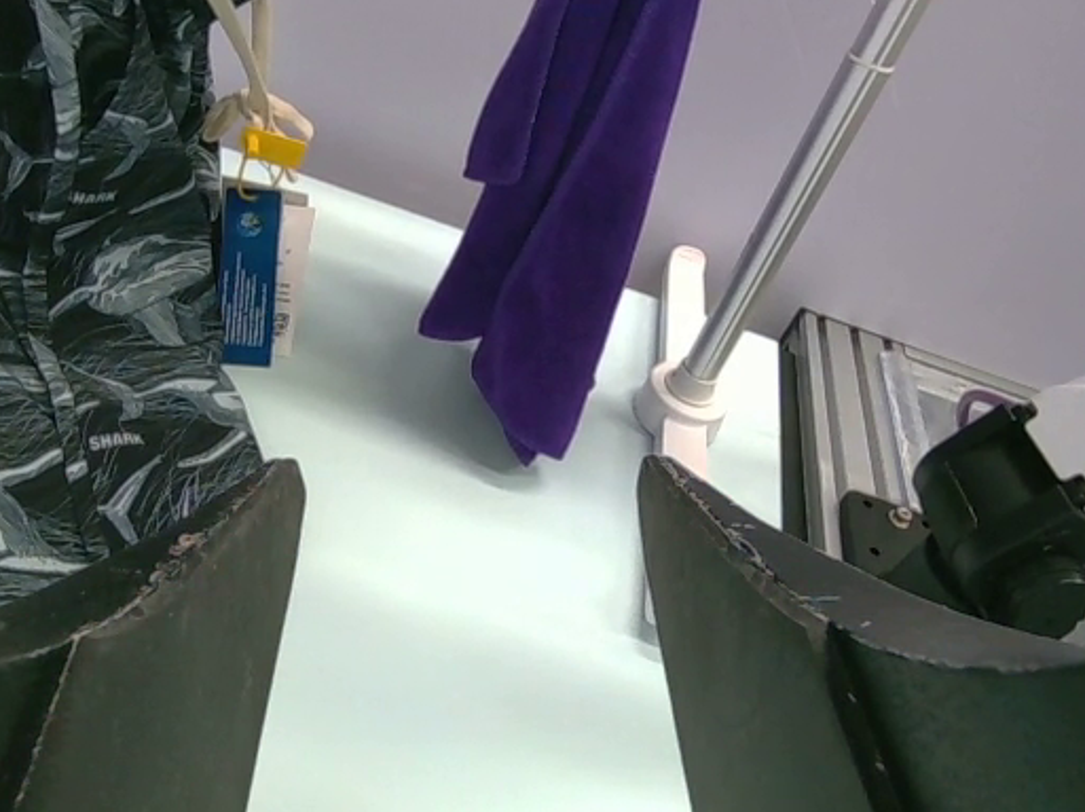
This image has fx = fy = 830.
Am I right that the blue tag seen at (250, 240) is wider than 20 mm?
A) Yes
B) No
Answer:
A)
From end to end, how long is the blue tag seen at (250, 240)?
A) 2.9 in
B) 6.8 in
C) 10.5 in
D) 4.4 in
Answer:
D)
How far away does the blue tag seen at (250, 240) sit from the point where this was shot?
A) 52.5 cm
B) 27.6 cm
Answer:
A)
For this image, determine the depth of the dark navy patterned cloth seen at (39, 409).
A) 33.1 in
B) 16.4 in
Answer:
B)
